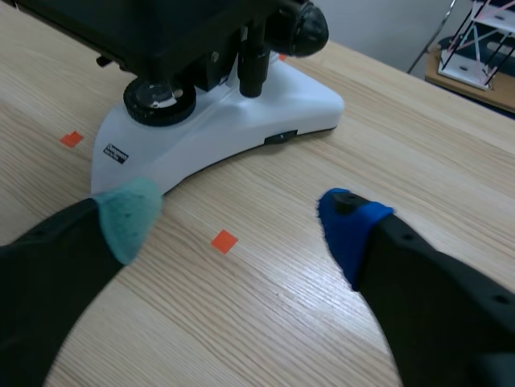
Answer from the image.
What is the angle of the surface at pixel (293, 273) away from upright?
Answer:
90 deg
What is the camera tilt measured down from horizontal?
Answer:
57 deg
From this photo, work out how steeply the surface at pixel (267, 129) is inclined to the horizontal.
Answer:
84 deg
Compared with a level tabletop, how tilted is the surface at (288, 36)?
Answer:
75 deg
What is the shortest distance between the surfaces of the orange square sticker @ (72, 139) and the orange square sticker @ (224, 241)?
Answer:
8 inches
